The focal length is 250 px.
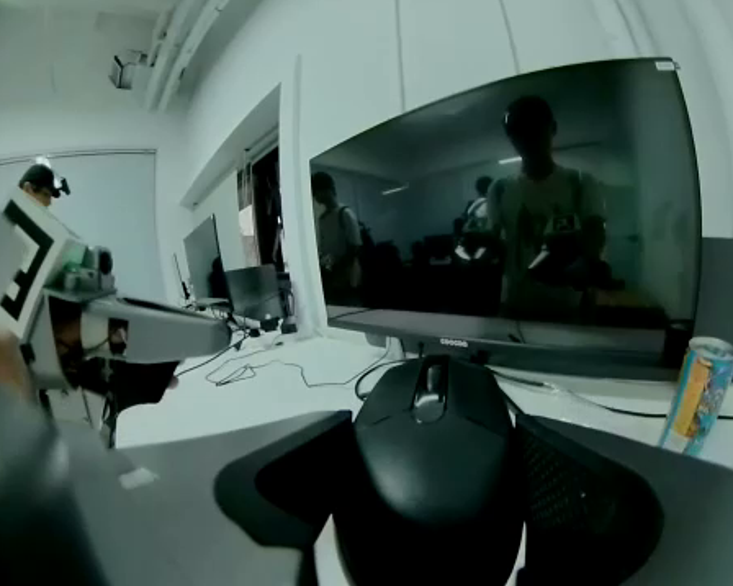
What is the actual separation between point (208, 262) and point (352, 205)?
860mm

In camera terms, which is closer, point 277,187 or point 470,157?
point 470,157

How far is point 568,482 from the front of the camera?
0.048 meters

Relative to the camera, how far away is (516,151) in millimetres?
226

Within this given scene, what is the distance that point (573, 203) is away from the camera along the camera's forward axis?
0.194 m

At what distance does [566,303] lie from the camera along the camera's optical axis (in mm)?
221

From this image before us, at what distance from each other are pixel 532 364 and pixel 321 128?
2.987ft

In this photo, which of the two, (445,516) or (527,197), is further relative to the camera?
(527,197)

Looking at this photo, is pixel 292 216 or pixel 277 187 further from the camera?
pixel 277 187

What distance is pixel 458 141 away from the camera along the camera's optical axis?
272mm

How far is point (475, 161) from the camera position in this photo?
0.264 meters

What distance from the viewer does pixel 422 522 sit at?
0.063 metres

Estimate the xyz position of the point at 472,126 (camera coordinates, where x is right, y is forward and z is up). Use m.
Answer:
(0.122, 0.256, 0.212)

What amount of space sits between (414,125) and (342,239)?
0.773ft

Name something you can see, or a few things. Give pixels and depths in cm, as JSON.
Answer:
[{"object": "black computer mouse", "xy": [432, 509], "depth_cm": 6.5}]

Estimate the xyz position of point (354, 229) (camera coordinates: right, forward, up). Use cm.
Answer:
(-2.4, 44.1, 11.2)

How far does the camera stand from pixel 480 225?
279 millimetres

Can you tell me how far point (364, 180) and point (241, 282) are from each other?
92.3cm
